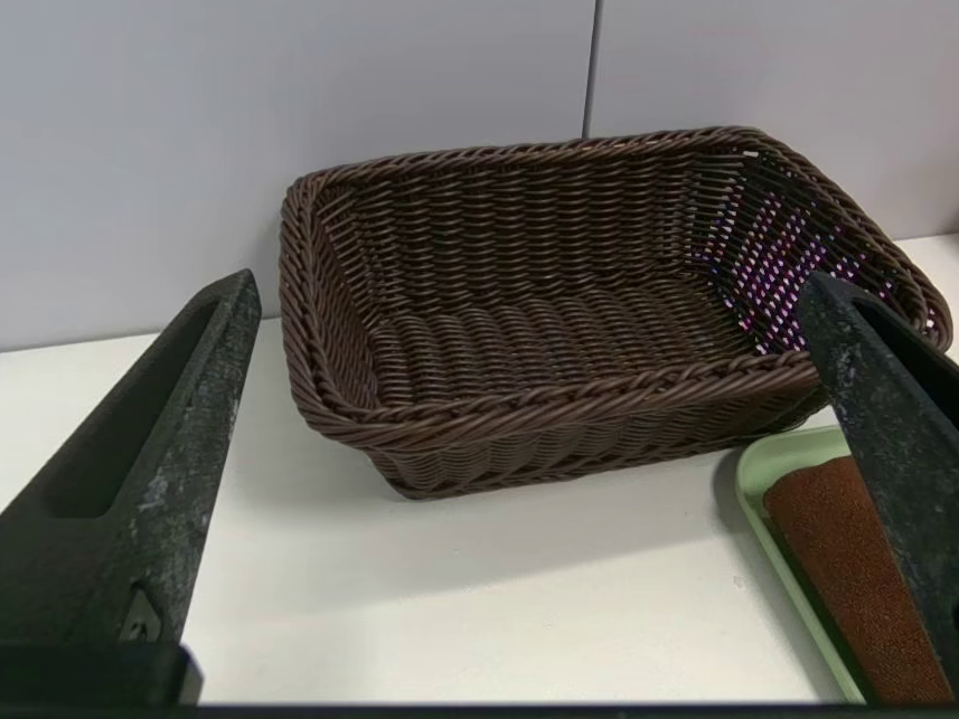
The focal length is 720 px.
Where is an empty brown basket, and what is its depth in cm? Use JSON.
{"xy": [593, 306], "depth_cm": 46.6}
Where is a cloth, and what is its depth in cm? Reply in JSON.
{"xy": [856, 574], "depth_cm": 29.0}
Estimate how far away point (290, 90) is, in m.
0.38
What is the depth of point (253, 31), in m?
0.36
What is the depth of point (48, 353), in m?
0.46
